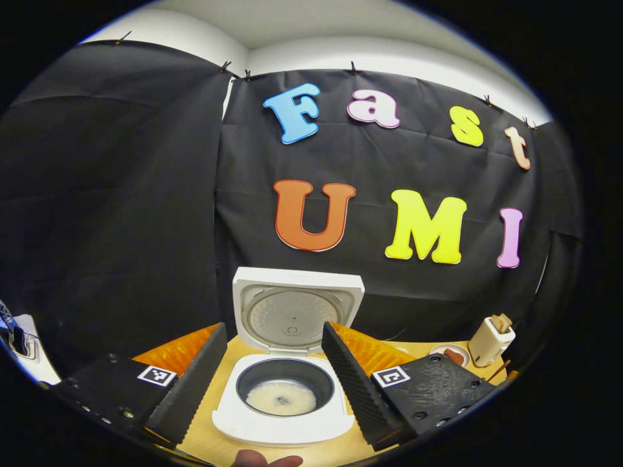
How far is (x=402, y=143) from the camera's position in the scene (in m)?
0.687

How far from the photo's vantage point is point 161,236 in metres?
0.579

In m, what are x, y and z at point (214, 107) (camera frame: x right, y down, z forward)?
(-0.401, -0.637, 0.679)

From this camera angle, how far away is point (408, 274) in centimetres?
71.8

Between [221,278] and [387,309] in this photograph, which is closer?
[387,309]

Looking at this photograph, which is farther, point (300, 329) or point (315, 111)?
point (315, 111)

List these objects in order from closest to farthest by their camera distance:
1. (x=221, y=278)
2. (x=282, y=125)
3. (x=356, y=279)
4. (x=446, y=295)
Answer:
(x=356, y=279) < (x=446, y=295) < (x=282, y=125) < (x=221, y=278)

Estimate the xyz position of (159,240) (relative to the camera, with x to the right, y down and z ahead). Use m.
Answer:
(-0.518, 0.029, 0.576)

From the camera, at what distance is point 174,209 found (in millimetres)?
614

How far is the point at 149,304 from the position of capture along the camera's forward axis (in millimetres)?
533

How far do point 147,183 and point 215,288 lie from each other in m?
0.570

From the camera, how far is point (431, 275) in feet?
2.287

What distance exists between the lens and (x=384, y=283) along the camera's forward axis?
73.3cm

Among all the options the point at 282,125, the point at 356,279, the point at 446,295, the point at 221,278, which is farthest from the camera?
the point at 221,278

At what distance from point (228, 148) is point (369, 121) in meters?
0.600

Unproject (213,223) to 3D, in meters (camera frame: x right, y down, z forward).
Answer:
(-0.401, -0.048, 0.786)

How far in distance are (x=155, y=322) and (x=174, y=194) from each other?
56.0 centimetres

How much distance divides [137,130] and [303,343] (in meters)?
0.861

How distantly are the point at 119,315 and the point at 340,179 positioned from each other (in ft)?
3.236

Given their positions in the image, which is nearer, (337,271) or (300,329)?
(300,329)

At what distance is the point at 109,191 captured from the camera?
38.6cm

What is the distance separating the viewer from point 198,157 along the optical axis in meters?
0.669

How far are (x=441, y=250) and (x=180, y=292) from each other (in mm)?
1022
